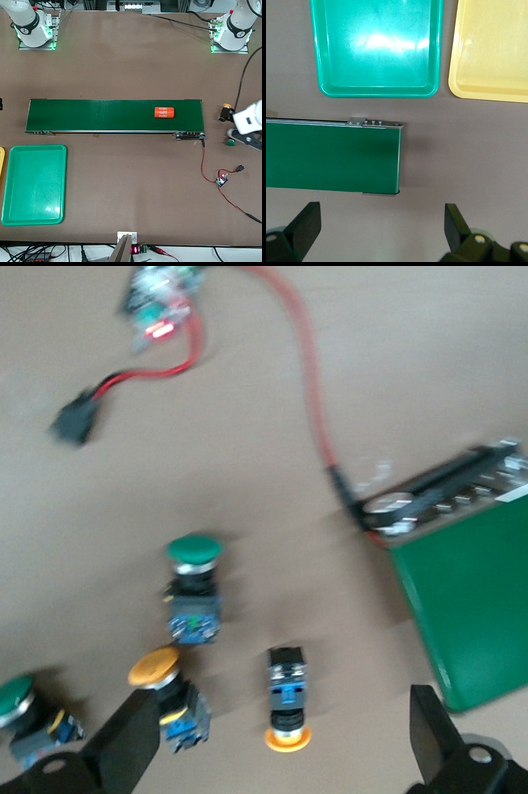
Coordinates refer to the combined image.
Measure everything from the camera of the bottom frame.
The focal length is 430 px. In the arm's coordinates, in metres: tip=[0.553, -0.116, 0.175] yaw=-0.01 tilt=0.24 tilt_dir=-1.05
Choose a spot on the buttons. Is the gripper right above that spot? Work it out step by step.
Buttons: pixel (289, 693)
Where the gripper would land: (271, 545)
Error right in the picture ≈ 0.007 m
Error up in the picture ≈ -0.111 m
Picture right, in the arm's axes = (cos(yaw), sin(yaw)) = (cos(-0.01), sin(-0.01)) = (1.000, -0.010)
Picture up, in the arm's axes = (-sin(yaw), cos(yaw)) = (0.010, 1.000)
Move = error right × picture right + error up × picture up = 0.007 × (1.000, -0.010) + (-0.111) × (0.010, 1.000) = (0.006, -0.111) m
Goal = tip + move = (0.553, -0.116) + (0.006, -0.111) = (0.559, -0.227) m
Length of the move = √(0.006² + (-0.111)²) = 0.111 m
Lined up (within 0.02 m)? 0.111 ≥ 0.02, so no
